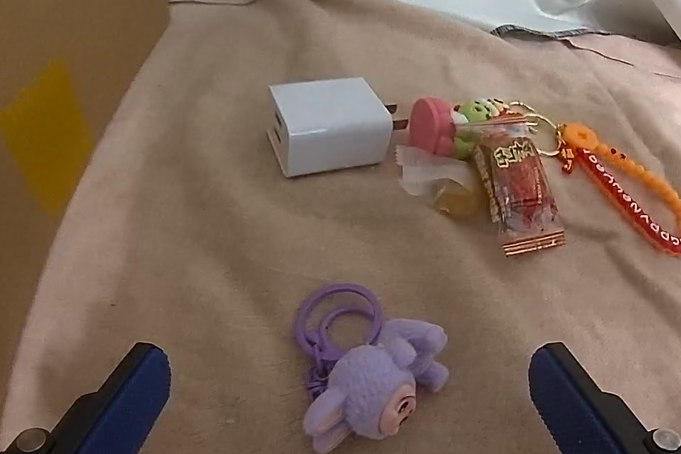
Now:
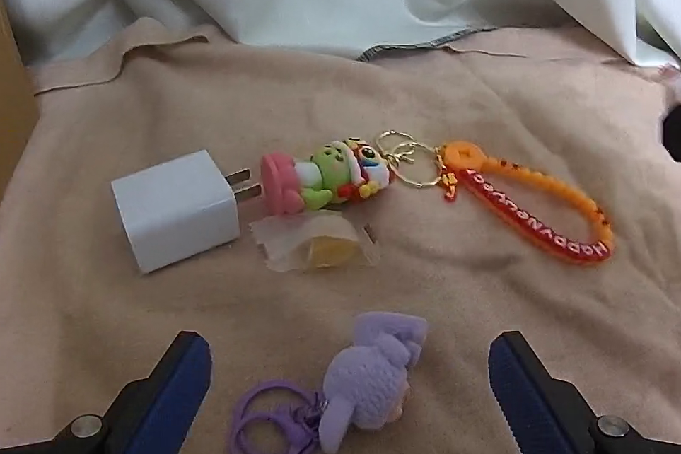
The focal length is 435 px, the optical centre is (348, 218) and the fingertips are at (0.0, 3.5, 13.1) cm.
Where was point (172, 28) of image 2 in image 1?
out of view
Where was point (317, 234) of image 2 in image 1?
[447, 176]
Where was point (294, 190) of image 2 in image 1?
[448, 134]
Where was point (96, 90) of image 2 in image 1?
[230, 10]
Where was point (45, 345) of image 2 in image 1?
[164, 229]
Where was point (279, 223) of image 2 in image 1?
[422, 157]
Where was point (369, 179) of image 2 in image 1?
[511, 138]
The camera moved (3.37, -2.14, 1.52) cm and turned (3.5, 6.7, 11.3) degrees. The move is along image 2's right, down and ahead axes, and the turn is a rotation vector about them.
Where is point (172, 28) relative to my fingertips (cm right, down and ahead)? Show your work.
Match in image 1: out of view, so can't triangulate
Depth ≈ 26.9 cm
Right of the camera ≈ -12.4 cm
Down from the camera ≈ -13.5 cm
From the fingertips = (right, down, depth) − fingertips = (-12.4, -13.5, 26.9) − (0.0, 3.5, 13.1) = (-12.4, -17.0, 13.8) cm
Is that point where the fingertips would close? no
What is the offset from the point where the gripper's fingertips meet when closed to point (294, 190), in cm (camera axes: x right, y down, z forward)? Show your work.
Match in image 1: (448, 134)
Lens distortion: small
With the camera's turn undone = (448, 134) rotated by (-3.5, -6.7, -11.3) degrees = (380, 150)
Disparity in x = 380 − 294 = 86 px
Pixels from centre = 380 − 348 = 32 px
Depth = (focal length × move right − pixels from centre × move ahead) ÷ disparity = (435 × 3.37 − 32 × 1.52) ÷ 86 = (1465.95 − 48.64) ÷ 86 = 1417.31 ÷ 86 = 16.5 cm
Right of the camera = (x − centre x) × depth ÷ focal length = (294 − 348) × 16.5 ÷ 435 = -2.0 cm
Down from the camera = (y − centre y) × depth ÷ focal length = (190 − 218) × 16.5 ÷ 435 = -1.1 cm
From the fingertips = (right, down, depth) − fingertips = (-2.0, -1.1, 16.5) − (0.0, 3.5, 13.1) = (-2.0, -4.6, 3.4) cm
Is that point where the fingertips would close? no
